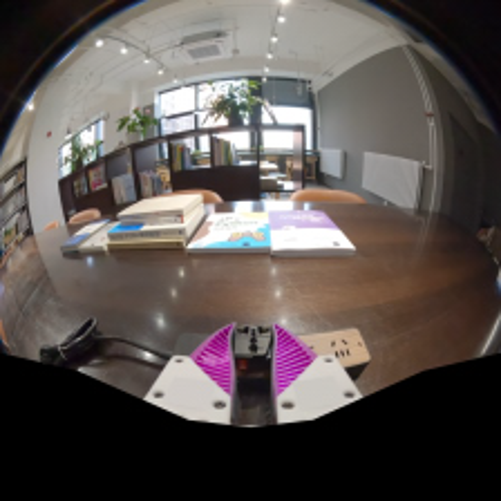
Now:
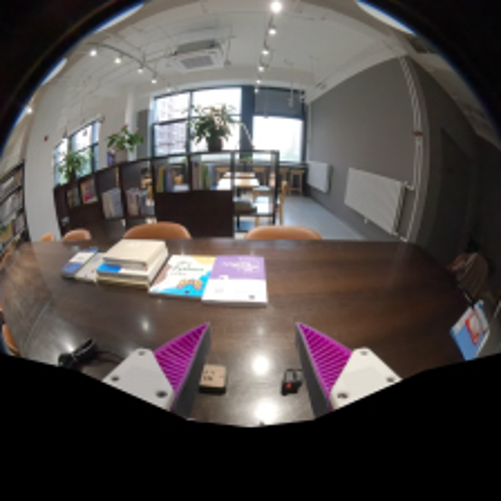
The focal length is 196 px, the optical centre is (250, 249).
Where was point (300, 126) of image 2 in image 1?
[309, 114]
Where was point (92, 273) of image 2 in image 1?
[102, 241]
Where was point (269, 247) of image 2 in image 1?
[321, 206]
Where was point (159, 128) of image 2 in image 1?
[167, 121]
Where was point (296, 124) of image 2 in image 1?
[305, 112]
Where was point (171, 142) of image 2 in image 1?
hidden
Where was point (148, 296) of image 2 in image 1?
[186, 255]
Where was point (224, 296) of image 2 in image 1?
[301, 244]
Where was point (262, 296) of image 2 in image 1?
[347, 243]
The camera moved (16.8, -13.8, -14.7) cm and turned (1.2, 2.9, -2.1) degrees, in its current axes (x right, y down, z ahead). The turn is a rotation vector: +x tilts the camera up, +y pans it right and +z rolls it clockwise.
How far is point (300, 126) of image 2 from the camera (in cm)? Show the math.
Same point in image 1: (309, 114)
Lens distortion: too large to triangulate
Depth ≈ 521.3 cm
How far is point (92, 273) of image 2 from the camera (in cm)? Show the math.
Same point in image 1: (102, 241)
Lens distortion: too large to triangulate
Depth ≈ 62.3 cm
